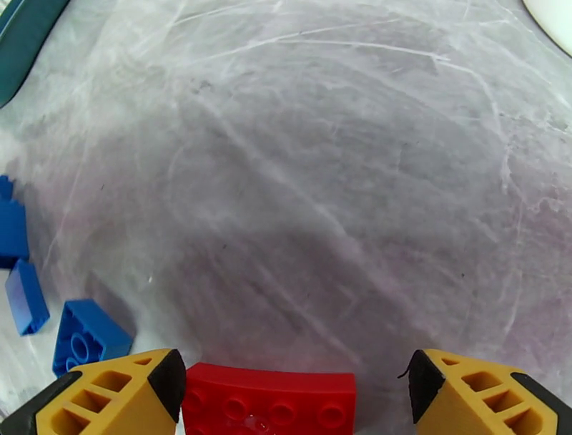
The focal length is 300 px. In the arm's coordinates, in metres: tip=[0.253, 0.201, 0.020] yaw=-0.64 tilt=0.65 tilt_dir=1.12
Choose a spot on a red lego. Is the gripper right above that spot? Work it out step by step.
Red lego: pixel (227, 401)
Spot straight below the gripper: (305, 355)
Offset right in the image ≈ -0.022 m
Offset up in the image ≈ -0.012 m
Image right, in the arm's axes = (cos(yaw), sin(yaw)) = (cos(-0.64), sin(-0.64)) = (0.802, -0.597)
Image up, in the arm's axes = (-sin(yaw), cos(yaw)) = (0.597, 0.802)
Move = offset right * image right + offset up * image up = -0.022 * (0.802, -0.597) + (-0.012) * (0.597, 0.802) = (-0.025, 0.004) m
Goal = tip + move = (0.253, 0.201) + (-0.025, 0.004) = (0.228, 0.205) m
Length of the move = sqrt((-0.025)^2 + 0.004^2) = 0.025 m
Lined up (within 0.02 m)? 0.025 >= 0.02, so no
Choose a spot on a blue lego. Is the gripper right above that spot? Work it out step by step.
Blue lego: pixel (90, 337)
Spot straight below the gripper: (305, 355)
Offset right in the image ≈ -0.091 m
Offset up in the image ≈ 0.000 m
Image right, in the arm's axes = (cos(yaw), sin(yaw)) = (cos(-0.64), sin(-0.64)) = (0.802, -0.597)
Image up, in the arm's axes = (-sin(yaw), cos(yaw)) = (0.597, 0.802)
Move = offset right * image right + offset up * image up = -0.091 * (0.802, -0.597) + 0.000 * (0.597, 0.802) = (-0.073, 0.054) m
Goal = tip + move = (0.253, 0.201) + (-0.073, 0.054) = (0.180, 0.255) m
Length of the move = sqrt((-0.073)^2 + 0.054^2) = 0.091 m
Lined up (within 0.02 m)? 0.091 >= 0.02, so no
